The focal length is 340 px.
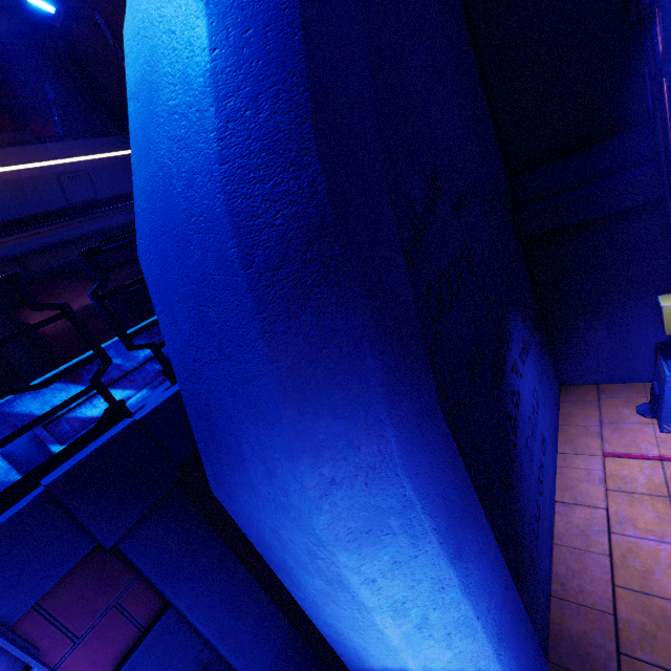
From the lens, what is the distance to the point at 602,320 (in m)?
6.27

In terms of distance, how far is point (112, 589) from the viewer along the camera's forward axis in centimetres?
245

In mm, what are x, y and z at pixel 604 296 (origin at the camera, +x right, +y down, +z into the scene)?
(4850, -709, 6051)

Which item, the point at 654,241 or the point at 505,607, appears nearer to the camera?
the point at 505,607

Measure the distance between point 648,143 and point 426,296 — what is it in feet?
16.7

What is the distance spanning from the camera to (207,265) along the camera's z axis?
1550mm

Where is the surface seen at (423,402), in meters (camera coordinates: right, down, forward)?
(0.46, 0.35, 1.76)

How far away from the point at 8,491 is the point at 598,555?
6277 mm

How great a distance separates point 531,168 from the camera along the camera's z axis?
600 centimetres

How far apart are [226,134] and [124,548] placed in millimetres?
2651

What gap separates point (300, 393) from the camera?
146 cm

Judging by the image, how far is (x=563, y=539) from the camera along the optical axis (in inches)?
187

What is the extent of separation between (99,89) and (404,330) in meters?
10.5

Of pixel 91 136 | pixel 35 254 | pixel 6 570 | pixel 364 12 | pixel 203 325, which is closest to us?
pixel 203 325

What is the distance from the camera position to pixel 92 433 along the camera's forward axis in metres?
2.43

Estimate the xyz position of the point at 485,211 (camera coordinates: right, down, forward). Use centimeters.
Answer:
(206, -170, 459)

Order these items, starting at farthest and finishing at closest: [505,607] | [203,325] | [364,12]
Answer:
[364,12], [505,607], [203,325]

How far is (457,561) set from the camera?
180 centimetres

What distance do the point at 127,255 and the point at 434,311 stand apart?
8653mm

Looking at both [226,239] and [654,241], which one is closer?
[226,239]

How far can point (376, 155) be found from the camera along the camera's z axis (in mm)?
1761

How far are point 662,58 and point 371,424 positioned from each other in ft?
18.2

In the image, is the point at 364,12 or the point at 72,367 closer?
the point at 72,367
